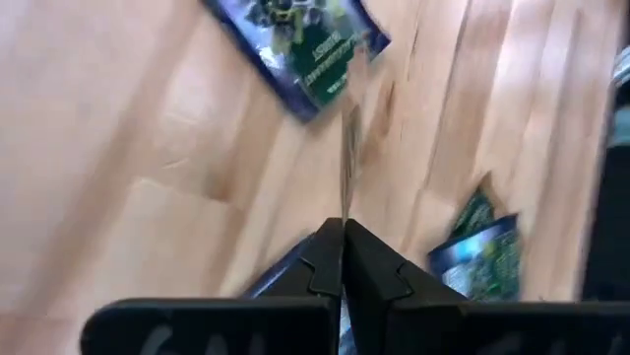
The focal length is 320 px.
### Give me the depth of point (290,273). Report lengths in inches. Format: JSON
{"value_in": 2.6}

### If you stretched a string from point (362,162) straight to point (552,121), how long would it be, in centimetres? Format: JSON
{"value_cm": 19.5}

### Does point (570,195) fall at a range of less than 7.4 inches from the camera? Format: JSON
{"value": false}

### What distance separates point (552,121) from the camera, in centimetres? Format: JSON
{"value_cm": 25.1}

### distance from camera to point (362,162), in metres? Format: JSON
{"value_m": 0.154}

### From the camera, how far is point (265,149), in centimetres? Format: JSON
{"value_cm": 12.9}

